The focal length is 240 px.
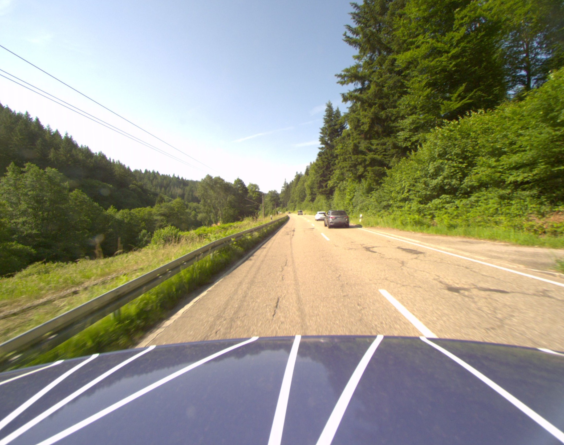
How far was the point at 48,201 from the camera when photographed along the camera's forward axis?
65.6m

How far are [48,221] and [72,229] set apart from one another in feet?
31.8

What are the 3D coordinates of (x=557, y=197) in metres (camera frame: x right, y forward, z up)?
(12.86, 10.37, 1.14)

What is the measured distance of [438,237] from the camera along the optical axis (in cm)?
1288

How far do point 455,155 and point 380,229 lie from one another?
710cm

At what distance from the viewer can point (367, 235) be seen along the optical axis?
48.5 feet

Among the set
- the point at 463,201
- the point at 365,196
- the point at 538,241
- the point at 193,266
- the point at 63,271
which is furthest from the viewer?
the point at 365,196

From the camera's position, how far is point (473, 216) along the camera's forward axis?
12797 mm

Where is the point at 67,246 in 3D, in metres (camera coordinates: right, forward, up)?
(-50.80, 61.99, -5.70)

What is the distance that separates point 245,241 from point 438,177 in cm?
1391

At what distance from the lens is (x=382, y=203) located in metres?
23.8

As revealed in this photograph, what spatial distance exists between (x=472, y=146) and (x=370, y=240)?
8.92 meters

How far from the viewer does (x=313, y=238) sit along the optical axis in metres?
14.6

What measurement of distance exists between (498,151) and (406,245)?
8706 millimetres

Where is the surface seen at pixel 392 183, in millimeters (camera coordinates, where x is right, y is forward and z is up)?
(10140, 21421, 3577)

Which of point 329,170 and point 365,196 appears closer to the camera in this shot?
point 365,196

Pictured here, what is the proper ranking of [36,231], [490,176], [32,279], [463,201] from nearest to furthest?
[490,176]
[463,201]
[32,279]
[36,231]

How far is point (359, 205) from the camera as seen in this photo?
3606cm

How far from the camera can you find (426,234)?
1420 cm

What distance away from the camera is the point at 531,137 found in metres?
10.2

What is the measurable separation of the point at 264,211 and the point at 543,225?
146ft

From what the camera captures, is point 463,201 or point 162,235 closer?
point 463,201
